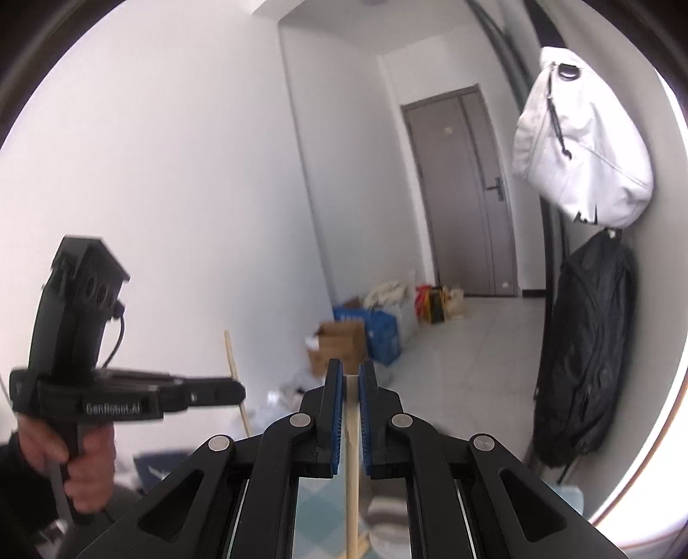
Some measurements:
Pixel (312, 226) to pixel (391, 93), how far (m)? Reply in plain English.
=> Around 1.95 meters.
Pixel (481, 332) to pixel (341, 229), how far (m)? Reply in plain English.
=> Best guess: 1.16 meters.
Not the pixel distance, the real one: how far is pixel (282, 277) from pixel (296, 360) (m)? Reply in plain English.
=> 0.43 meters or so.
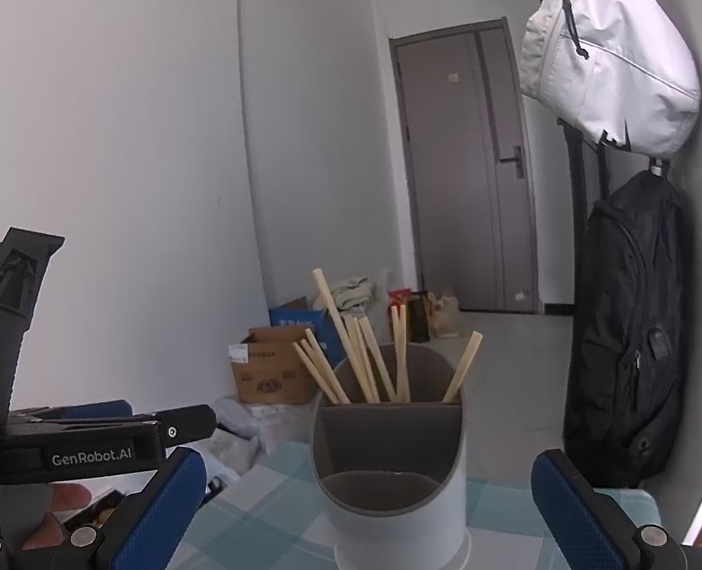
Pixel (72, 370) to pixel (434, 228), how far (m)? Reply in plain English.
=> Around 2.31 meters.
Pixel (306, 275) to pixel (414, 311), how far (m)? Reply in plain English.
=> Best guess: 0.63 meters.
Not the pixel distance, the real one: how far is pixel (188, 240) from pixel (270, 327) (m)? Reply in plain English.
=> 0.43 meters or so.
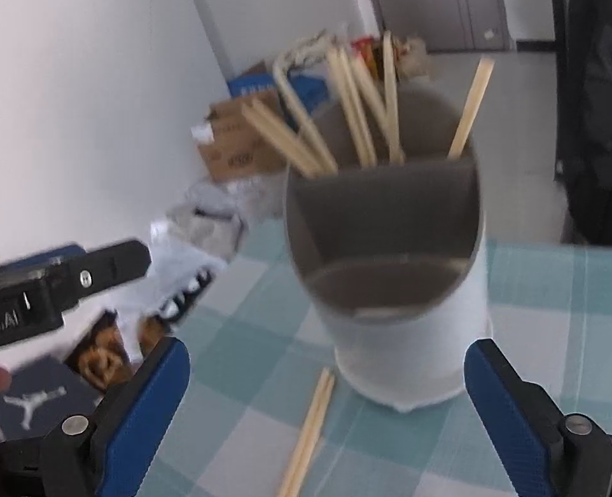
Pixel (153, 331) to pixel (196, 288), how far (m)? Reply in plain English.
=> Around 0.16 meters.
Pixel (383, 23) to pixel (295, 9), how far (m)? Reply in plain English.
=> Best guess: 0.90 meters.
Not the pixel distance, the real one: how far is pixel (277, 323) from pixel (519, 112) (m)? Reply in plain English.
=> 1.46 meters or so.
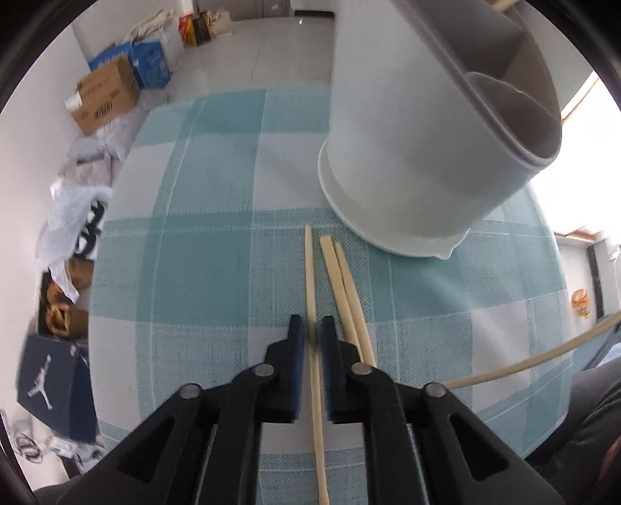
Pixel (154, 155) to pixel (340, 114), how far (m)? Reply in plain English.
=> Around 0.16 meters.
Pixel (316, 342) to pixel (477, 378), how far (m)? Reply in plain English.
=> Best guess: 0.12 meters.
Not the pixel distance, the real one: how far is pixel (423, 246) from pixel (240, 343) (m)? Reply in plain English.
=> 0.11 meters or so.
